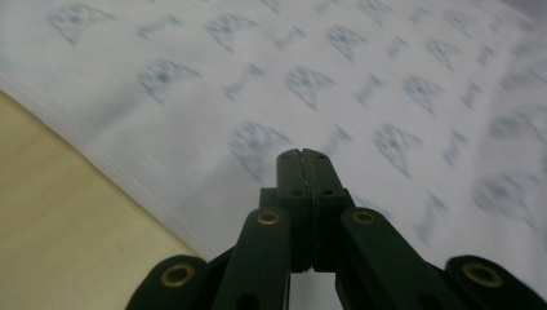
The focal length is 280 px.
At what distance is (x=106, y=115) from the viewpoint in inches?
5.53

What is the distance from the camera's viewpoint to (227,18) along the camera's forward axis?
194 mm

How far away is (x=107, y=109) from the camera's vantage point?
0.466ft

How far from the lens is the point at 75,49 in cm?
15.5

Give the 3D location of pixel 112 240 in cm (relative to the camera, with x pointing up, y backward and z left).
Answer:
(-3.6, -11.7, 6.8)

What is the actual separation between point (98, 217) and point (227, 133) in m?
0.07

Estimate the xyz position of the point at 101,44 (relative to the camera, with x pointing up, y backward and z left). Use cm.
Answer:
(6.4, -16.1, 10.0)

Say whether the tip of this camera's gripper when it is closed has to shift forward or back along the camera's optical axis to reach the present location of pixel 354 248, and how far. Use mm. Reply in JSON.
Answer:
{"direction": "back", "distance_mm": 51}

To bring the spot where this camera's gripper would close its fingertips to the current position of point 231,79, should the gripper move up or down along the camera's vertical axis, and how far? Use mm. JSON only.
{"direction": "up", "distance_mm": 54}

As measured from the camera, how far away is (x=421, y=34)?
244 mm

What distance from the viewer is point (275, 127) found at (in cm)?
16.2

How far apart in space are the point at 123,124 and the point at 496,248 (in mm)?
213

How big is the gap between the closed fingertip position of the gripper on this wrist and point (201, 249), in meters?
0.05

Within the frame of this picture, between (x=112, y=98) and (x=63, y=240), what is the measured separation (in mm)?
72

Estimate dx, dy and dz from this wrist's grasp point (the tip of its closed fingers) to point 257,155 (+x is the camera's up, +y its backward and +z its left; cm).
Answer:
(0.7, -3.6, 1.8)

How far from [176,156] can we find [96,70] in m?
0.07

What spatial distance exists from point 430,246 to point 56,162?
18.5cm

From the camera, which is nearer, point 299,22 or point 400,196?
point 400,196

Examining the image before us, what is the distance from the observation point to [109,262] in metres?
0.11

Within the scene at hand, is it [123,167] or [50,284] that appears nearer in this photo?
[50,284]

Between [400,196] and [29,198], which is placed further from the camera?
[400,196]

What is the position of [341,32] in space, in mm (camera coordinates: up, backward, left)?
(96, -218, -53)

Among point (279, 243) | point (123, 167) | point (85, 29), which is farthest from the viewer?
point (85, 29)

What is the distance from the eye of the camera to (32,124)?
12.9cm

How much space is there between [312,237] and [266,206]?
16 millimetres

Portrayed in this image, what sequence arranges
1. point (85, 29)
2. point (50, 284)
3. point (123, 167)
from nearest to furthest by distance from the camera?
point (50, 284)
point (123, 167)
point (85, 29)

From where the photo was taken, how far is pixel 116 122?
14.1 cm
